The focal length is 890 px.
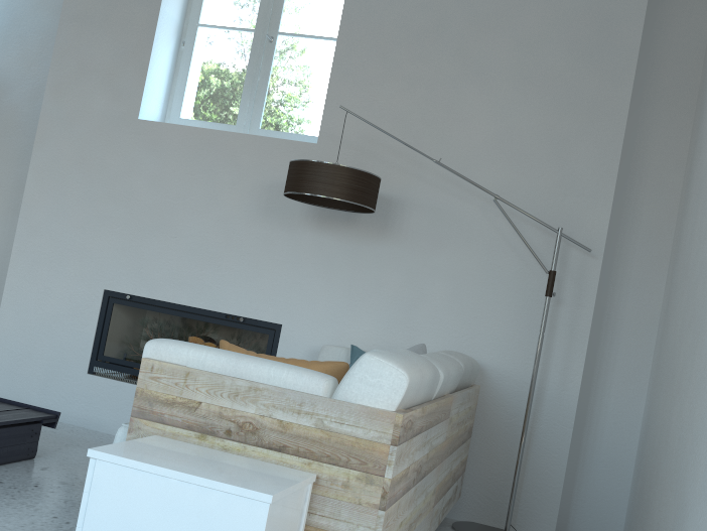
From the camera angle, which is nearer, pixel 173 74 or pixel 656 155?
pixel 656 155

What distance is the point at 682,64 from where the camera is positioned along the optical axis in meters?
4.92

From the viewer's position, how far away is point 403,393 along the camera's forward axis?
8.18 feet

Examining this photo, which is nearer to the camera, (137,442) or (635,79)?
(137,442)

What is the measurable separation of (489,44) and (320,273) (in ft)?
5.01

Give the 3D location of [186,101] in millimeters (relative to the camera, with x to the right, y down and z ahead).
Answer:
(-1037, -1021, 5527)

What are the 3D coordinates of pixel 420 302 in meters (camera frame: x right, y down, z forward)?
(0.35, 0.20, 4.74)

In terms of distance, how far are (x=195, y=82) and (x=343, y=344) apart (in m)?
1.95

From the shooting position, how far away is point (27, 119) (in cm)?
603

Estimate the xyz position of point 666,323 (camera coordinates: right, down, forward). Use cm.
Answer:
(154, 29, 444)

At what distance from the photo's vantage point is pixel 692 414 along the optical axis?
119 inches

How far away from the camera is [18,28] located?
6.11 m

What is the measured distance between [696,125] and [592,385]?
57.9 inches

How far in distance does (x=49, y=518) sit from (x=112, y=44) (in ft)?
10.1

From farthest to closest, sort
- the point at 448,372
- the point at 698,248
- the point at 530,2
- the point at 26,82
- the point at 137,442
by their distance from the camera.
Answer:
the point at 26,82 → the point at 530,2 → the point at 698,248 → the point at 448,372 → the point at 137,442

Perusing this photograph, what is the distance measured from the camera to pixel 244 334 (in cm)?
498

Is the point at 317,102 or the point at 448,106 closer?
the point at 448,106

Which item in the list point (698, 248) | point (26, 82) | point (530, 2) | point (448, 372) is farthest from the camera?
point (26, 82)

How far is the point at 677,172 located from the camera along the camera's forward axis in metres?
4.88

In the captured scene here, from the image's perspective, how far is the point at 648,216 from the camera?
4894 millimetres

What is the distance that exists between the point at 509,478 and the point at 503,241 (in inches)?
47.6

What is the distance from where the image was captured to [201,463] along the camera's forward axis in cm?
231

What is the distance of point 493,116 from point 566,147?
1.35 feet
